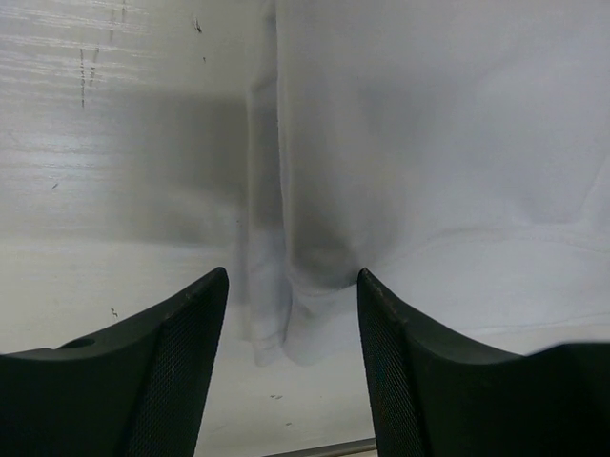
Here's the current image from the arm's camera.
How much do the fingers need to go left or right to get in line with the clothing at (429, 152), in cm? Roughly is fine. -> 6 cm right.
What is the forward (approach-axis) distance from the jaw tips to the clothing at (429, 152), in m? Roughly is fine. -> 0.04 m.
